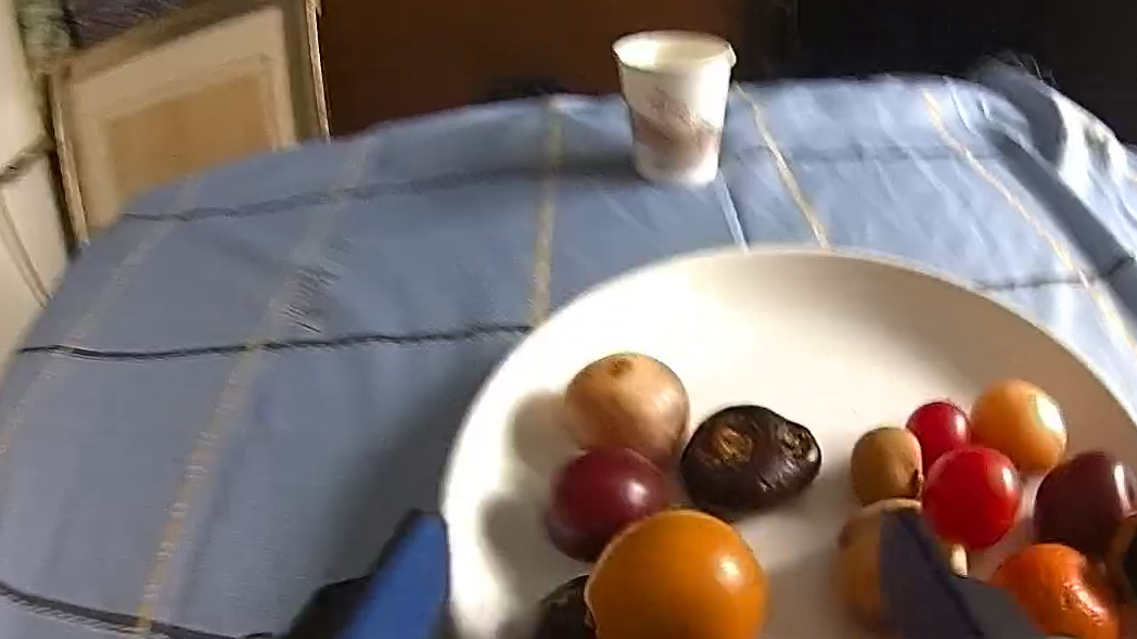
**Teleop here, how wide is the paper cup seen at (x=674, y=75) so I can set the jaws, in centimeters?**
roughly 6.1cm

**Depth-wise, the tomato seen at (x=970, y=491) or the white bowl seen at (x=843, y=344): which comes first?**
the tomato

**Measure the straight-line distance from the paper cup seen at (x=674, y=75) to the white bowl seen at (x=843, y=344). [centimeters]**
roughly 19.1cm

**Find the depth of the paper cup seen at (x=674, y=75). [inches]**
roughly 14.5in

